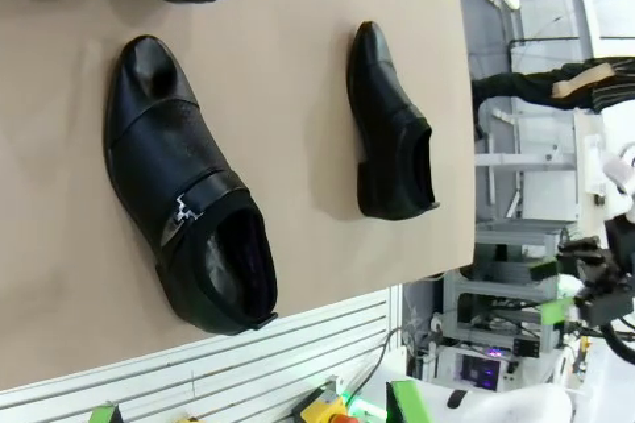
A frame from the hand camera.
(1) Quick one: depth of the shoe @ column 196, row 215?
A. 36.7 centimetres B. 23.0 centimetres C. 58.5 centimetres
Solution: A
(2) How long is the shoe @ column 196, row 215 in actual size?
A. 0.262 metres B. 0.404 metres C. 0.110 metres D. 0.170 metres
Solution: A
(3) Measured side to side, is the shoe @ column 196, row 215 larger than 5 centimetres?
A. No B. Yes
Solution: B
